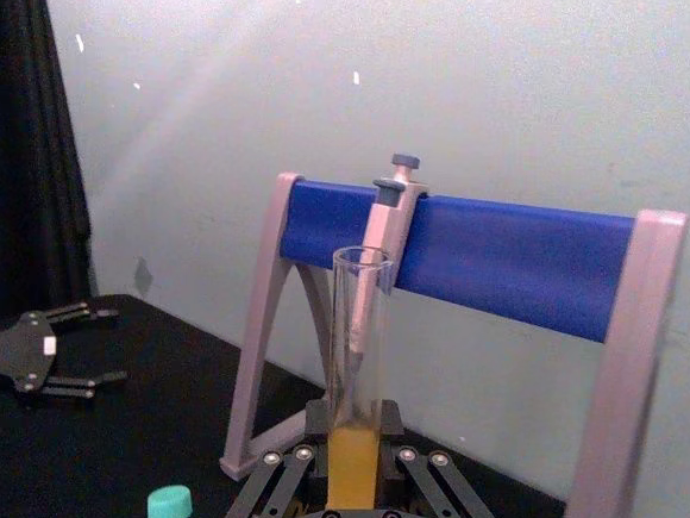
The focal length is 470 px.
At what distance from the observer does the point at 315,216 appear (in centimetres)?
38.6

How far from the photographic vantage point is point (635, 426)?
0.238m

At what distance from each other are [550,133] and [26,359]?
44.9cm

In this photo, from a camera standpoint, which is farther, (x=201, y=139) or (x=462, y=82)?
(x=201, y=139)

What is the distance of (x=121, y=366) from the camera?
0.625 metres

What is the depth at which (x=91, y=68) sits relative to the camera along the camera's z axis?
0.822m

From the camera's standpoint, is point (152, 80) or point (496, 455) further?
point (152, 80)

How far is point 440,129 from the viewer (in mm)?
429

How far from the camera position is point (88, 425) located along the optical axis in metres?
0.495

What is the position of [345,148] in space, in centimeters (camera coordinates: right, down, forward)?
(0.0, -11.8, 50.4)

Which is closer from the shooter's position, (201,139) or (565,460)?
(565,460)

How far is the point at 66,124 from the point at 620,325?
1.006m

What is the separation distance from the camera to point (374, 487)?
0.140m

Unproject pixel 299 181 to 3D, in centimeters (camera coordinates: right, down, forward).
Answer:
(-4.0, -6.7, 40.7)

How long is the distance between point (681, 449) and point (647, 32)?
298 mm

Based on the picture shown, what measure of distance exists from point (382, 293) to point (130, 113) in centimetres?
78.6

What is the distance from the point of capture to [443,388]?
47.6cm
